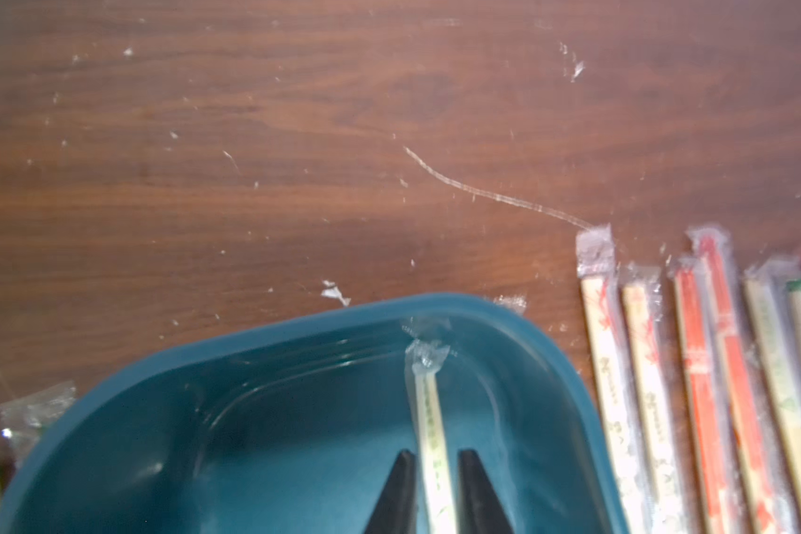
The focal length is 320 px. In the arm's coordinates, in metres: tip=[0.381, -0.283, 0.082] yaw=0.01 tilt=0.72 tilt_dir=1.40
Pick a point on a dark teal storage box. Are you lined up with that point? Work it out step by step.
Dark teal storage box: at (252, 431)
Spot straight below the gripper: (415, 420)
Error right in the picture ≈ -0.072 m
Error up in the picture ≈ -0.003 m
Picture right, in the arm's axes = (cos(yaw), sin(yaw)) = (cos(0.01), sin(0.01)) = (1.000, 0.010)
Picture up, in the arm's axes = (-sin(yaw), cos(yaw)) = (-0.010, 1.000)
Move = error right × picture right + error up × picture up = -0.072 × (1.000, 0.010) + (-0.003) × (-0.010, 1.000) = (-0.072, -0.004) m
Target = tip + move = (0.381, -0.283) + (-0.072, -0.004) = (0.309, -0.287) m
Length of the move = √((-0.072)² + (-0.004)²) = 0.072 m
Lined up (within 0.02 m)? 0.072 ≥ 0.02, so no
